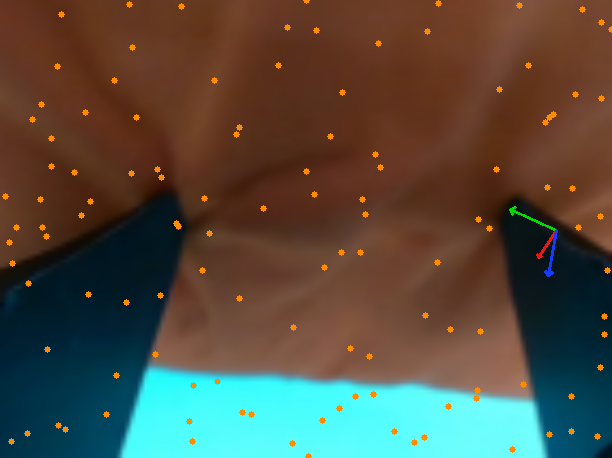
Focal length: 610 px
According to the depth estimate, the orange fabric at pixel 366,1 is 0.11 m from the camera.
